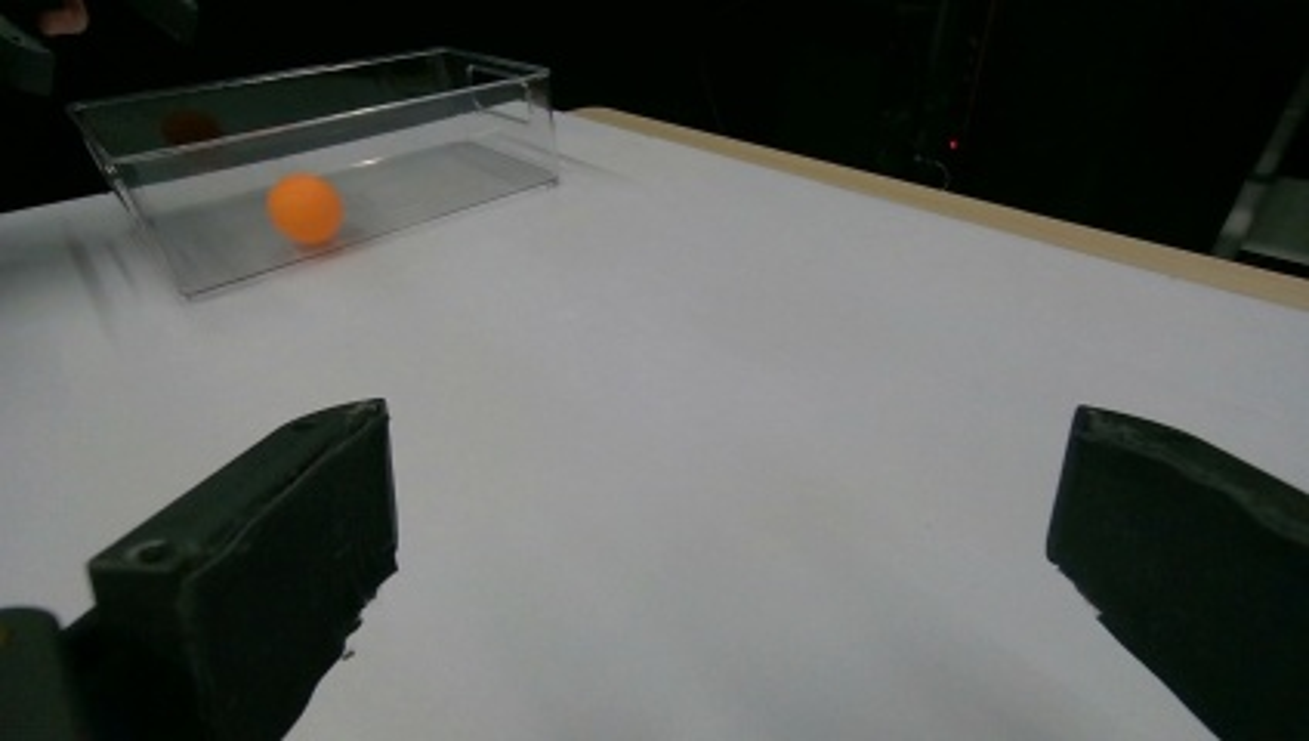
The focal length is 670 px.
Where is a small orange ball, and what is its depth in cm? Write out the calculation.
Position in the image: (307, 208)
Endpoints: (280, 183), (333, 235)
Apparent size = √((333 − 280)² + (235 − 183)²) = 74 px
Real size ≈ 4.0 cm
Distance from the camera = focal length × real size ÷ apparent size = 670 × 4.0 ÷ 74 = 36.2 cm
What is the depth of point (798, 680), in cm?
17.6
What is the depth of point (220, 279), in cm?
37.7
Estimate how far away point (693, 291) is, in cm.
35.5
